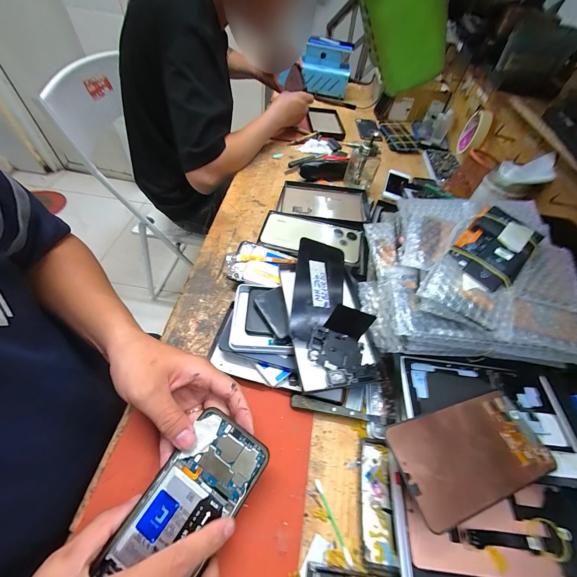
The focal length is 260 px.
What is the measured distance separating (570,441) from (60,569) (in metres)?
0.446

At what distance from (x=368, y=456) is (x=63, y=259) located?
429 mm

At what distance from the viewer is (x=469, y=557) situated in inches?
8.58

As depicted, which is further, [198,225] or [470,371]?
[198,225]

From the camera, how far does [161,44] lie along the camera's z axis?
45.4 cm

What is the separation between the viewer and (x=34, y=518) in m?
0.241

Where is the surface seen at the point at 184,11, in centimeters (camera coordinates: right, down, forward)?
(-16.9, -45.3, 42.4)

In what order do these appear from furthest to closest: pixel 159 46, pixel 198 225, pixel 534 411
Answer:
pixel 198 225 > pixel 159 46 > pixel 534 411

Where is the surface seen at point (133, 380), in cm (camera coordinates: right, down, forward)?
(-13.7, 8.2, 23.0)

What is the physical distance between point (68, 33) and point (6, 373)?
4.899ft

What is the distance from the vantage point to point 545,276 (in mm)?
272

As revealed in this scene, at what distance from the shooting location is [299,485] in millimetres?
272

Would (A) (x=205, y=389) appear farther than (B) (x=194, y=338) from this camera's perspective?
No

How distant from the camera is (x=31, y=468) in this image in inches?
9.34

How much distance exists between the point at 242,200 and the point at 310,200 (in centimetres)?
14.0

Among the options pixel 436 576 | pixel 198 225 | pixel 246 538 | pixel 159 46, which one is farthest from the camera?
pixel 198 225

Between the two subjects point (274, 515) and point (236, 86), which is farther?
point (236, 86)

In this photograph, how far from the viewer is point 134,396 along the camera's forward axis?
22.7 cm

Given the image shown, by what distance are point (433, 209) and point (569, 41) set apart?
0.368 m

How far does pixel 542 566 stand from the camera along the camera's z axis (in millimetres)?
217

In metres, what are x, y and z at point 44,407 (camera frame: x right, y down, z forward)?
(-0.228, 0.111, 0.243)

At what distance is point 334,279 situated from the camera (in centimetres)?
39.3

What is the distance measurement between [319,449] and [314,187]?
467 millimetres
